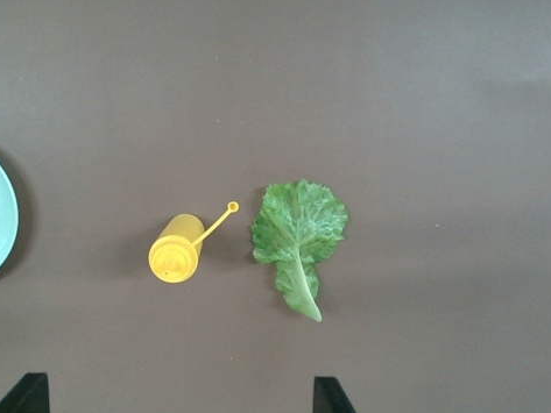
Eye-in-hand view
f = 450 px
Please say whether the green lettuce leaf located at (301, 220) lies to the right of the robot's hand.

Yes.

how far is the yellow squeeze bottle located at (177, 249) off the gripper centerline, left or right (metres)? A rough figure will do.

Left: 0.02 metres.

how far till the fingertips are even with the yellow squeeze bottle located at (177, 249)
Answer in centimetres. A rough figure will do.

Approximately 26 centimetres.

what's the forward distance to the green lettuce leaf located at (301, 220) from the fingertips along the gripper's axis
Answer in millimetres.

Approximately 389 millimetres.

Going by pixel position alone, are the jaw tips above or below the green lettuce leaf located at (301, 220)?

Below.

